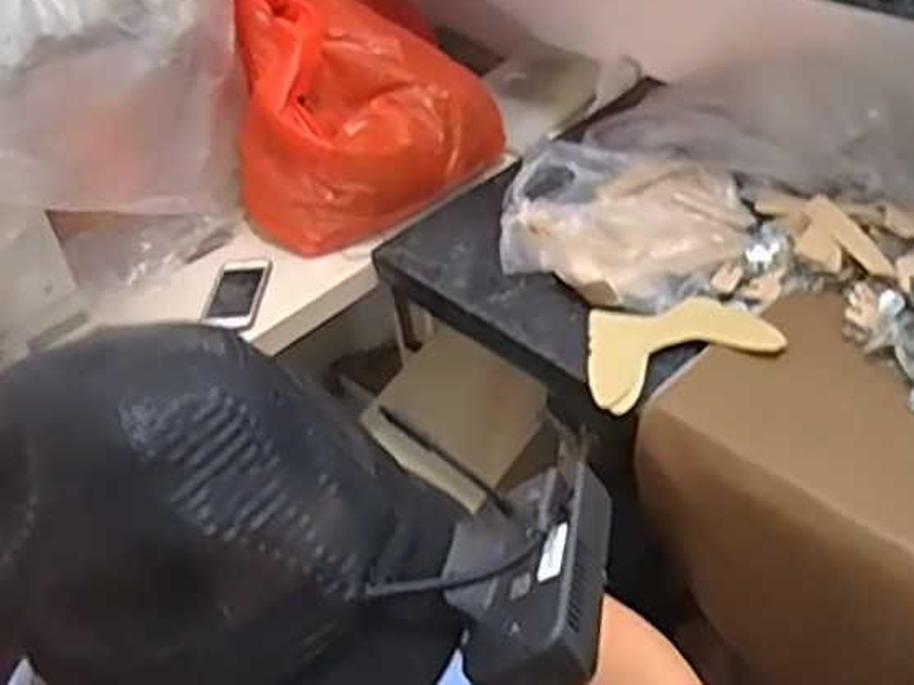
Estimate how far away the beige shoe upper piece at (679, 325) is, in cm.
104.4
